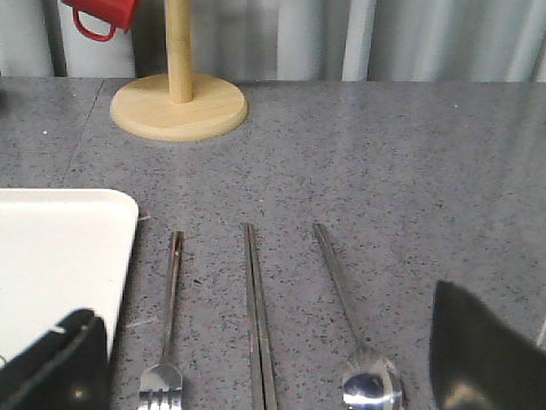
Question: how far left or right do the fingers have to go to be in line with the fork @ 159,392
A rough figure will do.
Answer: Left: 0.06 m

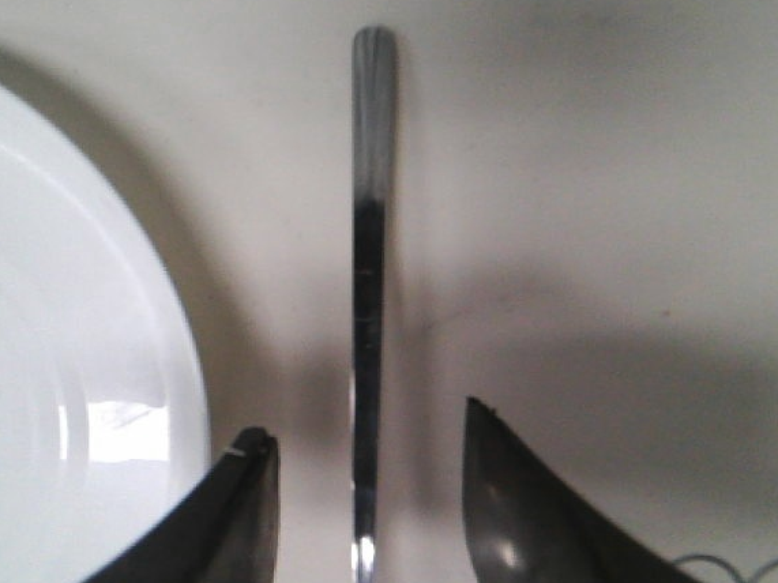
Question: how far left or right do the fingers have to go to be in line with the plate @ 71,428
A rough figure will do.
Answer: Left: 0.07 m

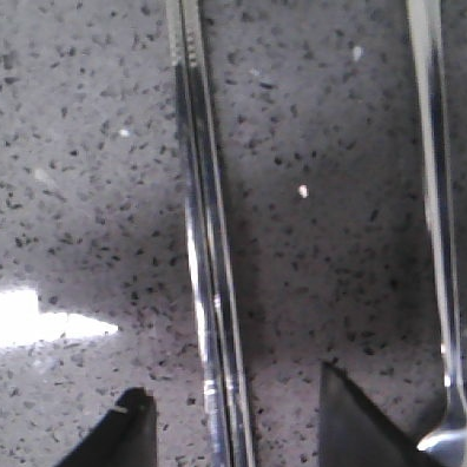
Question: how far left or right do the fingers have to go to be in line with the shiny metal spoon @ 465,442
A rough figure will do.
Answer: Right: 0.07 m

